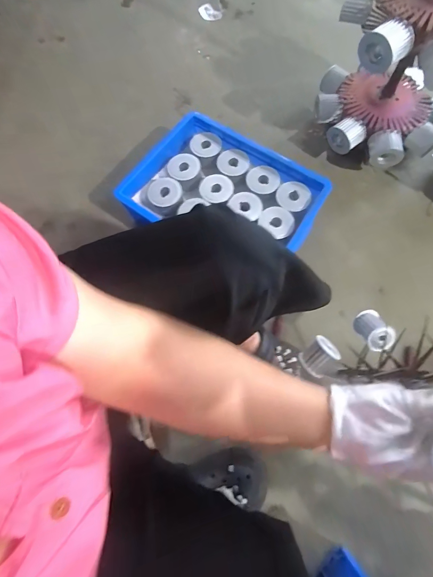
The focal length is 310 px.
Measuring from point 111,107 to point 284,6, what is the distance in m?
0.818

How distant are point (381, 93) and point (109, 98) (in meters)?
0.795

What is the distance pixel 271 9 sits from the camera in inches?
40.19

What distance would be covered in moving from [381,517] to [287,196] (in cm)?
62.1

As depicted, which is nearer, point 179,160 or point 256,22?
point 179,160

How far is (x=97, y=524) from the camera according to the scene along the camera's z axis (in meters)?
0.289

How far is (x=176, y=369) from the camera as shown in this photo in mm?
291

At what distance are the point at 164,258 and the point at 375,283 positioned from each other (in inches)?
23.51

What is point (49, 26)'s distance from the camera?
960mm

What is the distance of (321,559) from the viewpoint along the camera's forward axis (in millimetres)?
617

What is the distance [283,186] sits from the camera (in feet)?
2.210

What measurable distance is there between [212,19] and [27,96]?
714 millimetres

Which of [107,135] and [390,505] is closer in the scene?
[390,505]

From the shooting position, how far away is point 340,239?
752mm

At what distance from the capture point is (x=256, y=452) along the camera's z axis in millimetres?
668

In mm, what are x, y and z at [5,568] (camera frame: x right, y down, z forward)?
(-126, 162, 231)

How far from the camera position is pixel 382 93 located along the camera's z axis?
69.0 centimetres

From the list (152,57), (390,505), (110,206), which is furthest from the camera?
(152,57)

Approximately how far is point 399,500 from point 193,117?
88.6cm

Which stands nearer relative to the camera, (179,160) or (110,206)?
(179,160)

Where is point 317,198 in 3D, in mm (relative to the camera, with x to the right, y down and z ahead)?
(227, -210, 656)

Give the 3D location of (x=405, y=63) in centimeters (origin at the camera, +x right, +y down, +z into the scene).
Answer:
(42.8, -51.5, 59.5)

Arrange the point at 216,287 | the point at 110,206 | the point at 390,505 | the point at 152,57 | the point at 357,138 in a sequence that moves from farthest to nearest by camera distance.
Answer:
the point at 152,57 > the point at 110,206 > the point at 357,138 > the point at 390,505 > the point at 216,287
